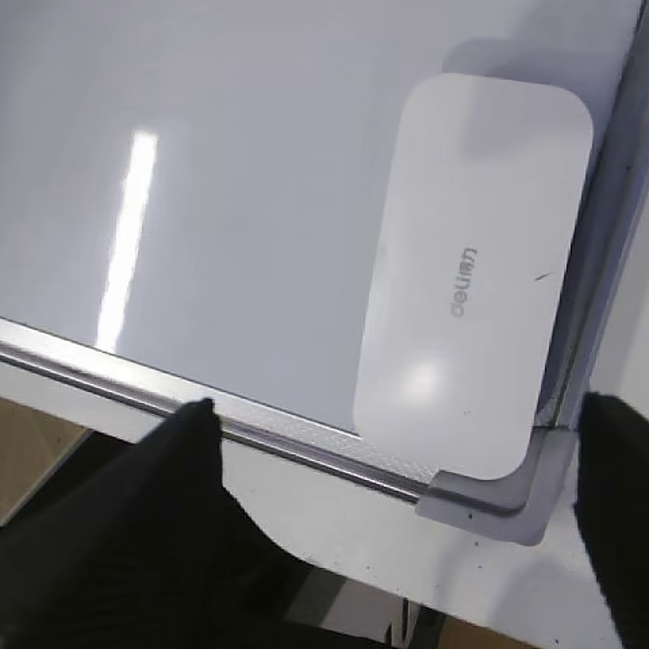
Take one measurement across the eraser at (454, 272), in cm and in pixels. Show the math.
Actual span ≈ 6.3 cm
Edge pixels: (376, 257), (559, 292)
Span in the image = √((559 - 376)² + (292 - 257)²) = 186 px
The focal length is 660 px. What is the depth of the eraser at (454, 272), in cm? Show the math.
Depth = focal length × actual span / span in the image = 660 × 6.3 / 186 = 22.4 cm
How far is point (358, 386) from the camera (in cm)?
23.6
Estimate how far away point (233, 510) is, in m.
0.291
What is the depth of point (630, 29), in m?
0.232
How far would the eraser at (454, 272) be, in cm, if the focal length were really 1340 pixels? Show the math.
Depth = focal length × actual span / span in the image = 1340 × 6.3 / 186 = 45.4 cm
